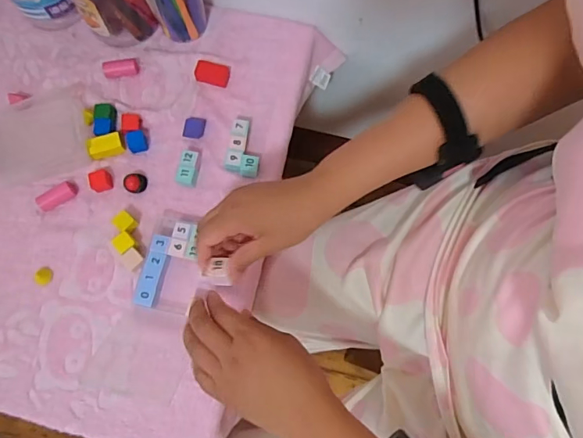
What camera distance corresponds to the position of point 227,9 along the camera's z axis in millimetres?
644

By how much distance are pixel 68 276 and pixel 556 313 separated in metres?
0.503

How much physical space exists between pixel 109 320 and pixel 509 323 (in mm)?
424

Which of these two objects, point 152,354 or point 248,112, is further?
point 248,112

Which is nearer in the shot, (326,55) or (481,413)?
(481,413)

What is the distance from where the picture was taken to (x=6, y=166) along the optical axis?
566mm

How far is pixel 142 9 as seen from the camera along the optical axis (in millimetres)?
599

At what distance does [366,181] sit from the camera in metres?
0.400

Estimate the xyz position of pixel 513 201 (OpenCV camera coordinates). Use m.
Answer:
(0.197, -0.016, 0.398)

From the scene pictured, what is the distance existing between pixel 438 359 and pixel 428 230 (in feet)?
0.426

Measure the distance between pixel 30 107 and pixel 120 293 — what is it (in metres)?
0.268

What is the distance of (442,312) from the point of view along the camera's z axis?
0.451 metres

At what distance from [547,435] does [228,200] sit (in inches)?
12.16

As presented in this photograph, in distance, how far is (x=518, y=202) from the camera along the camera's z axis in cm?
39.1

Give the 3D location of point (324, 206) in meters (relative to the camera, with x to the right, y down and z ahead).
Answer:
(0.030, -0.012, 0.403)

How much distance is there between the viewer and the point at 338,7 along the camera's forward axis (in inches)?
23.24

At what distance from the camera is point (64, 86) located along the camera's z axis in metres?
0.603

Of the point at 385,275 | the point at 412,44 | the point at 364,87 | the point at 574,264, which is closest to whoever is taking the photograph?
the point at 574,264

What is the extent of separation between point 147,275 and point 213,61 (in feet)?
0.993

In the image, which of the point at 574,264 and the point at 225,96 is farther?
the point at 225,96

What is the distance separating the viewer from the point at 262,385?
37.4 cm

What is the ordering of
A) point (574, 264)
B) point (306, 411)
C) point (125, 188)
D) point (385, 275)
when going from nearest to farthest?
point (574, 264)
point (306, 411)
point (385, 275)
point (125, 188)

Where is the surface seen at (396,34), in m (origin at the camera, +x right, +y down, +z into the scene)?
(0.143, -0.251, 0.608)
